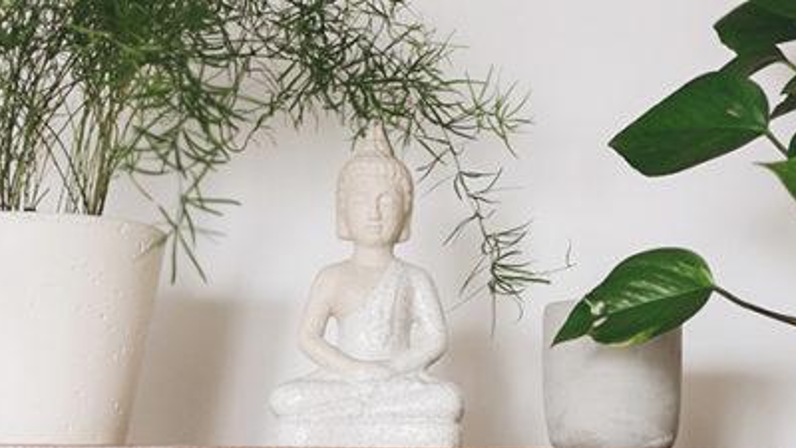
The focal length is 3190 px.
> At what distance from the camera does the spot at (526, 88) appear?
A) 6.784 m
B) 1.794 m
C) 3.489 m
B
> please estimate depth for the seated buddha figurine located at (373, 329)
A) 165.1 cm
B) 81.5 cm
A
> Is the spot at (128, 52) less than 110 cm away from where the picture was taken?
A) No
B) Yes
A
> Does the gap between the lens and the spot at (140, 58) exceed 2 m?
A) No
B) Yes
A
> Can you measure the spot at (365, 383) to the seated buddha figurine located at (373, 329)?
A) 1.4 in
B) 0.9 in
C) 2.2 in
A
